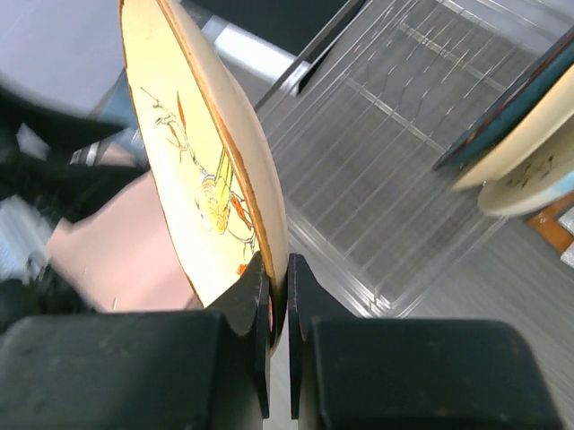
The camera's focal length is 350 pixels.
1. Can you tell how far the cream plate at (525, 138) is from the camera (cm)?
28.8 centimeters from the camera.
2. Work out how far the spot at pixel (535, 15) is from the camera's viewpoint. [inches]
It's roughly 16.4 inches from the lens.
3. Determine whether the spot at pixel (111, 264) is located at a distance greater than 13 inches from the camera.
Yes
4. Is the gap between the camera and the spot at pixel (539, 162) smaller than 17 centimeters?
No
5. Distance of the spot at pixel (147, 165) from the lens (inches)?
Depth: 13.1 inches.
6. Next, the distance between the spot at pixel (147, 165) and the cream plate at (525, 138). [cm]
roughly 33.3 centimeters
